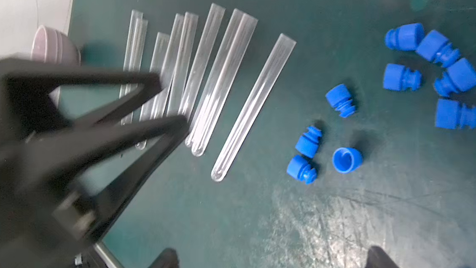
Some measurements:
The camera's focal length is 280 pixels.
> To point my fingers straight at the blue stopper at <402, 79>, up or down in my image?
up
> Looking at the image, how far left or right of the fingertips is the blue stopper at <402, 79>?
right by 3.4 inches
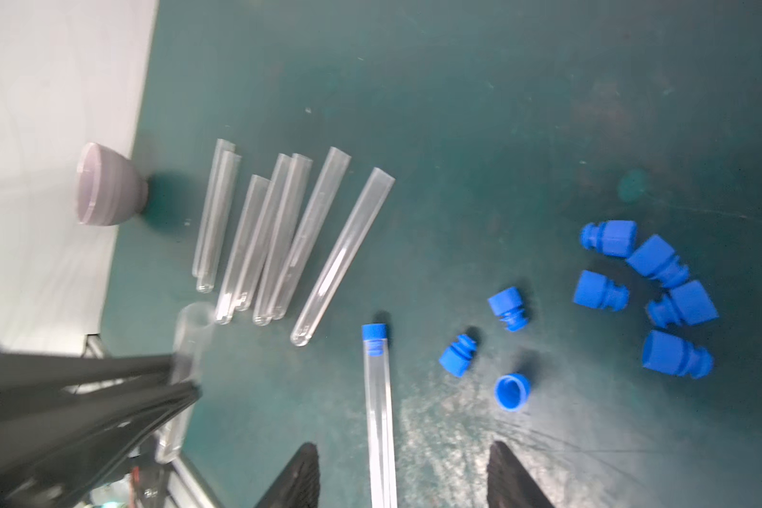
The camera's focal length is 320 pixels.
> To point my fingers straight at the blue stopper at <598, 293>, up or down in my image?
up
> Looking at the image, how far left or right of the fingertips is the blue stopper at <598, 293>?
right by 3.7 inches
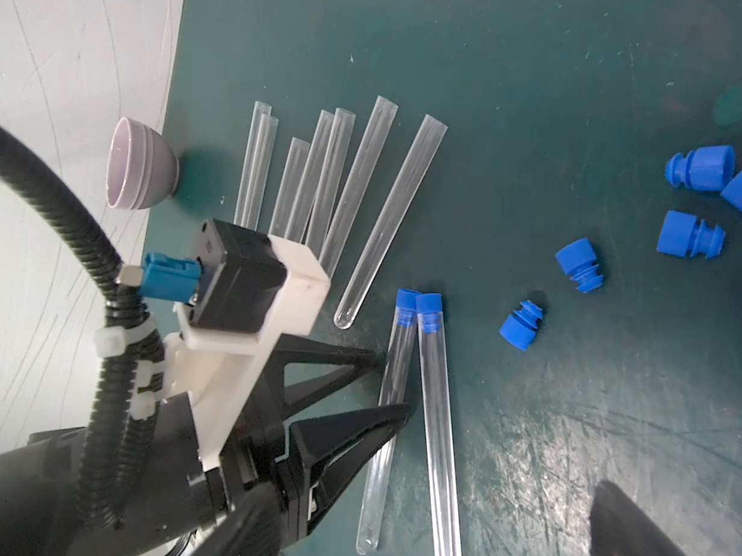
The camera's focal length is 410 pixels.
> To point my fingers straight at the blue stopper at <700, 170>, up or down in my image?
up
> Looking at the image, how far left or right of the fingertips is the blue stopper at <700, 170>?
right by 4.0 inches
